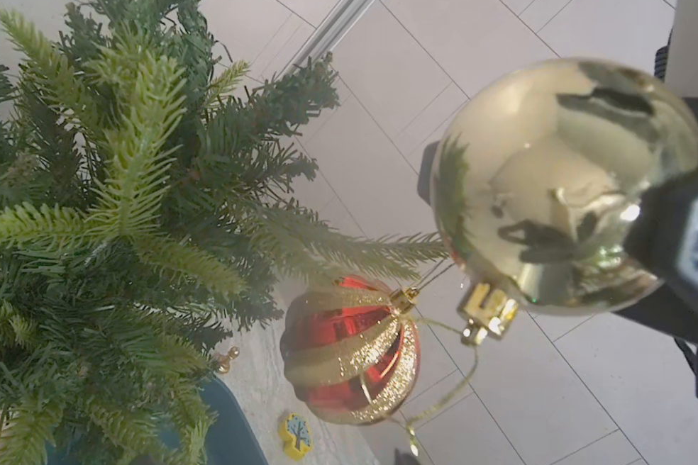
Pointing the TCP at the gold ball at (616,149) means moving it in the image up.
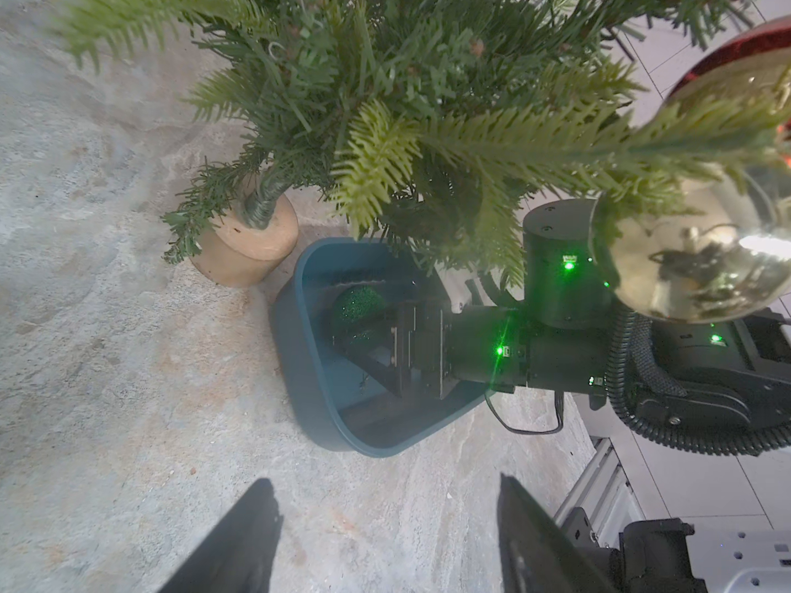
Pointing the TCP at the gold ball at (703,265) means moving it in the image up.
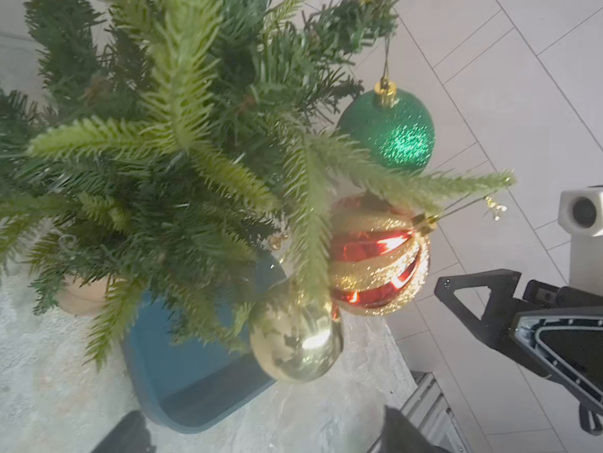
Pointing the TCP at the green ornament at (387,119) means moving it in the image up.
